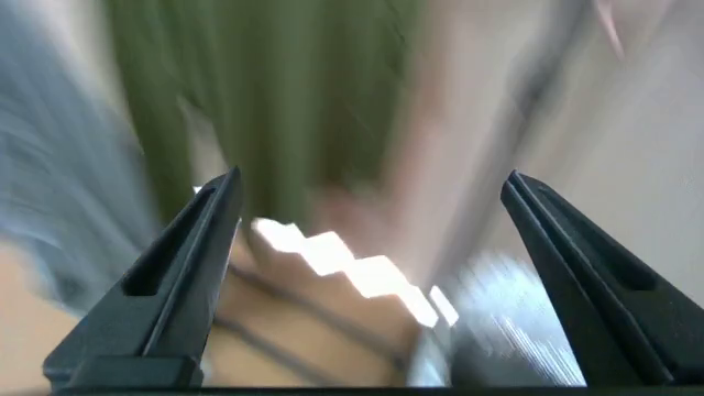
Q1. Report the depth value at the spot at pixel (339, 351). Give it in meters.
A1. Depth: 0.907 meters.

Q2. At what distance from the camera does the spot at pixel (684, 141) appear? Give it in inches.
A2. 22.4 inches.

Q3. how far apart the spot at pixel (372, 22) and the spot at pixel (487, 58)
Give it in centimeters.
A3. Somewhere around 20.7 centimeters.

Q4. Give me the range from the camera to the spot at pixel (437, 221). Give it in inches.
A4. 33.5 inches, roughly.

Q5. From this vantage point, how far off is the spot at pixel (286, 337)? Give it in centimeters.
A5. 91.3 centimeters or so.

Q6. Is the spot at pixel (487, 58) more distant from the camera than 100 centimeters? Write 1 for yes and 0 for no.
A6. 0

